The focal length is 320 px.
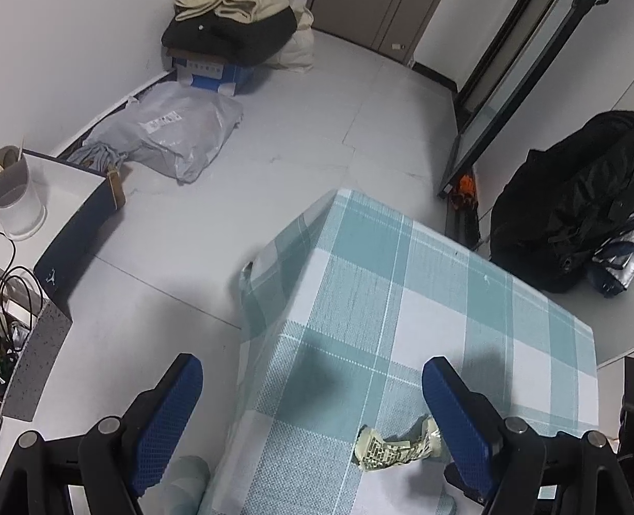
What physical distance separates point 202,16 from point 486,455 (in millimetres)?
1122

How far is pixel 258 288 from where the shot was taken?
452mm

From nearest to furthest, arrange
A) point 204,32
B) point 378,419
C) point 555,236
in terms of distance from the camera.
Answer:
1. point 378,419
2. point 555,236
3. point 204,32

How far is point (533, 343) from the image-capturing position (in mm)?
289

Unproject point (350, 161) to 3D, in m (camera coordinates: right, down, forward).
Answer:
(0.114, -0.327, 1.051)

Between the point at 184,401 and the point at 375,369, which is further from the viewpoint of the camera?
the point at 375,369

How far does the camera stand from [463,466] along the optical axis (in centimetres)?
6.7

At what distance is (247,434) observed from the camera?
174mm

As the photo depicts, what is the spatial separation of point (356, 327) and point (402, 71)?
2146mm

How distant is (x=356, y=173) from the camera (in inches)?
40.37

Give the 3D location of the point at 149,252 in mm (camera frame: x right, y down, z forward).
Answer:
(-386, -17, 665)

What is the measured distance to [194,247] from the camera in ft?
2.318

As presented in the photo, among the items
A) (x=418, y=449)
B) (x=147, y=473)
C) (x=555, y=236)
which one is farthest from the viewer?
(x=555, y=236)

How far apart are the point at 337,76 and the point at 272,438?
1.654 m

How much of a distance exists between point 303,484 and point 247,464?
3.9 cm

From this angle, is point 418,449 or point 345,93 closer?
point 418,449

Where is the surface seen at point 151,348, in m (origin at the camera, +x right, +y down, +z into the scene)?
(-0.334, 0.178, 0.559)

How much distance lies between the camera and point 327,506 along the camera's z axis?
16.1cm

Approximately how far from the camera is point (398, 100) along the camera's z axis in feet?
4.895

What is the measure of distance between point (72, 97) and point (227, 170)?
20.65 inches

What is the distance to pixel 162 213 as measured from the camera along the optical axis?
72.8 cm

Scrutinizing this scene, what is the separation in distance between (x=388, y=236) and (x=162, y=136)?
671 mm

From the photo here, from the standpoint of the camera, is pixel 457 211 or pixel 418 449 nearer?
pixel 418 449
